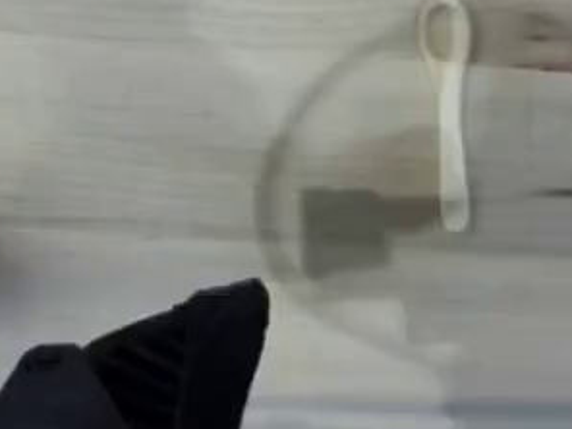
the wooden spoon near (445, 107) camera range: 0.337 m
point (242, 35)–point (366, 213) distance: 0.102 m
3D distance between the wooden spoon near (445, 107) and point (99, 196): 0.173 m
